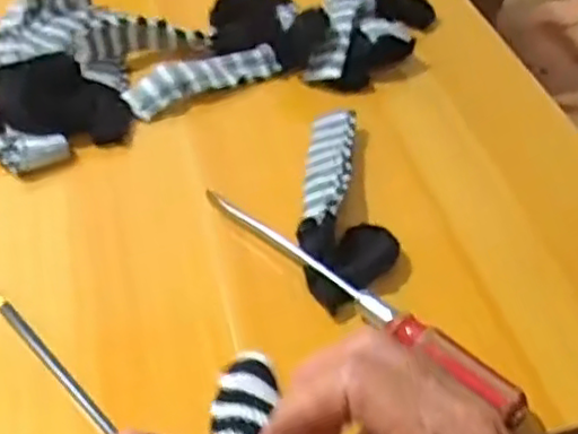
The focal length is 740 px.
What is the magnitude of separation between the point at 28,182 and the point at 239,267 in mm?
175

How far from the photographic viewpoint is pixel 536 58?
1530 millimetres

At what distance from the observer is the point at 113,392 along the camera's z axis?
0.40 m

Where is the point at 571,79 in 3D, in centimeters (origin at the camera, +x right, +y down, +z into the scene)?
(57.1, -27.7, 146.7)

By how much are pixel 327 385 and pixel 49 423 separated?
208 mm

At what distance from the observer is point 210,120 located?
0.57 meters

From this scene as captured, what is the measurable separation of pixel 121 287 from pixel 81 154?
5.33 inches

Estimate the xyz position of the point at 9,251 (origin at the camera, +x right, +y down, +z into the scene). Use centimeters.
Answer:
(-17.7, 2.2, 47.4)

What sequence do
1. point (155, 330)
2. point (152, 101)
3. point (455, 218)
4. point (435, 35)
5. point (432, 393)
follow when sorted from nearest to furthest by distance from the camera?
point (432, 393), point (155, 330), point (455, 218), point (152, 101), point (435, 35)

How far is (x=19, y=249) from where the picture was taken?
47.5cm

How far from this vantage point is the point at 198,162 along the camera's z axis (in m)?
0.54

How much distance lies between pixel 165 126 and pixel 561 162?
294 millimetres

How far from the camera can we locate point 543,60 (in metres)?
1.52

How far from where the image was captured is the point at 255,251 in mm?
464

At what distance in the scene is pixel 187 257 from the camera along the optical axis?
468 mm

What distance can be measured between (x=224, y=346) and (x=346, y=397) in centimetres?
19.1

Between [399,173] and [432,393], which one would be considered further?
[399,173]

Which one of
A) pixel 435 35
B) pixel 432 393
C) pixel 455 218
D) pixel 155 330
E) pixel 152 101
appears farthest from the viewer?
pixel 435 35

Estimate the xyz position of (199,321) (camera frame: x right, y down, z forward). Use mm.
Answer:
(-53, 62, 436)

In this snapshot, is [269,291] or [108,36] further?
[108,36]

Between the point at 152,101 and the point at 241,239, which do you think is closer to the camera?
the point at 241,239

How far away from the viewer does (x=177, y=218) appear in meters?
0.49

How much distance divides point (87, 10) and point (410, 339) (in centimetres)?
42.9
